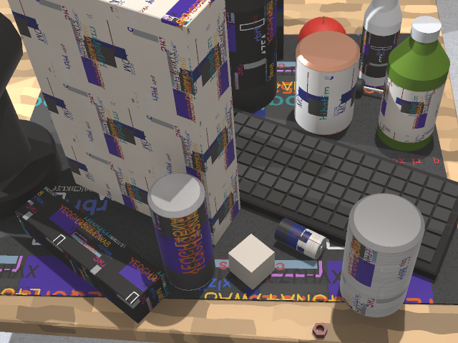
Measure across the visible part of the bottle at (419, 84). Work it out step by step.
Physical size ≈ 6.4 cm
Endpoints: (386, 76), (443, 90)
Apparent size = √((443 − 386)² + (90 − 76)²) = 59 px
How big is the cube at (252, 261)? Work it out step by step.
Physical size ≈ 4.6 cm
Endpoints: (236, 246), (267, 276)
Apparent size = √((267 − 236)² + (276 − 246)²) = 43 px
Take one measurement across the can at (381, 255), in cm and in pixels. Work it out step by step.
Physical size ≈ 6.4 cm
Endpoints: (344, 249), (415, 261)
Apparent size = √((415 − 344)² + (261 − 249)²) = 72 px
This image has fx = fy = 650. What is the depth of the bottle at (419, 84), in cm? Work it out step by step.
Depth = focal length × physical size / apparent size = 650 × 6.4 / 59 = 70.5 cm
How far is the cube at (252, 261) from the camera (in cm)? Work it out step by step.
Depth = focal length × physical size / apparent size = 650 × 4.6 / 43 = 69.5 cm
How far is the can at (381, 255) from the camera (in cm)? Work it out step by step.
Depth = focal length × physical size / apparent size = 650 × 6.4 / 72 = 57.8 cm
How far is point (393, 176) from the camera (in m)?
0.739
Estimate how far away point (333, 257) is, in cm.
69.0
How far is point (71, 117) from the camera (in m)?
0.673
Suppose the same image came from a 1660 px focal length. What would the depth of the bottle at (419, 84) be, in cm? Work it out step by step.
Depth = focal length × physical size / apparent size = 1660 × 6.4 / 59 = 180.1 cm
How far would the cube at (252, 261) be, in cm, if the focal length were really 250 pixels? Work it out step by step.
Depth = focal length × physical size / apparent size = 250 × 4.6 / 43 = 26.7 cm
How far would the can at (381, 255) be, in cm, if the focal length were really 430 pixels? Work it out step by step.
Depth = focal length × physical size / apparent size = 430 × 6.4 / 72 = 38.2 cm
